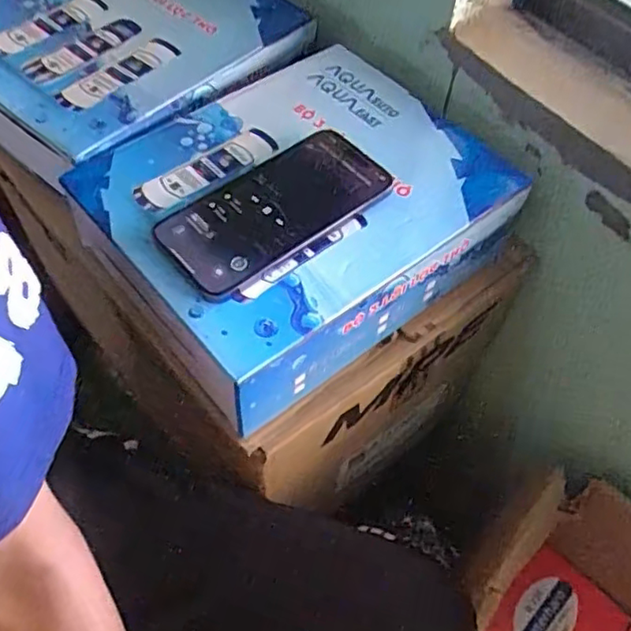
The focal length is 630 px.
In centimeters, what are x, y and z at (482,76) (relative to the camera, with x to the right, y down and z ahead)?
(12.8, -18.4, 48.2)

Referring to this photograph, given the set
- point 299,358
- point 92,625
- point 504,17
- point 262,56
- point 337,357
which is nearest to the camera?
point 92,625

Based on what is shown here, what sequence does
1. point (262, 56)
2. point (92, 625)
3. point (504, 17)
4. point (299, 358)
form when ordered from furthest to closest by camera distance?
1. point (262, 56)
2. point (504, 17)
3. point (299, 358)
4. point (92, 625)

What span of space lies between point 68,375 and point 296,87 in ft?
0.981

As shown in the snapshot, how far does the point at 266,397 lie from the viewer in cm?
39.5

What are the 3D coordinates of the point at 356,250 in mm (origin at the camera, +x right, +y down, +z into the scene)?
(27, -44, 420)

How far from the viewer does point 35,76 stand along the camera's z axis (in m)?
0.519

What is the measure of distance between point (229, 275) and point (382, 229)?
112 mm

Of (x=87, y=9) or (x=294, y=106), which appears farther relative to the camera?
(x=87, y=9)

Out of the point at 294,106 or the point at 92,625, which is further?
the point at 294,106

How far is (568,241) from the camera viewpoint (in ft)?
1.641

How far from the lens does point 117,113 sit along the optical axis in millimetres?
492

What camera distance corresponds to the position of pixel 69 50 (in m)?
0.537

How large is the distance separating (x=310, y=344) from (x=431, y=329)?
128mm

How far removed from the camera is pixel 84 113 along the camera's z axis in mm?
488

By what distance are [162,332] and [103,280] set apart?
0.295 ft

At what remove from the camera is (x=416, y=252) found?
41.3 cm

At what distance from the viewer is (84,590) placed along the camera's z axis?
1.094 feet

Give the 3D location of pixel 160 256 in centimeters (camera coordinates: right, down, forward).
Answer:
(-10.0, -3.8, 40.7)

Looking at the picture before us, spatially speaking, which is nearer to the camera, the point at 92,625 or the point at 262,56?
the point at 92,625

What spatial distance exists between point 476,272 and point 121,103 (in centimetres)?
31.3

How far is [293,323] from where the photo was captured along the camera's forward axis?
0.381 meters

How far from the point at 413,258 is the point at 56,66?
1.138ft
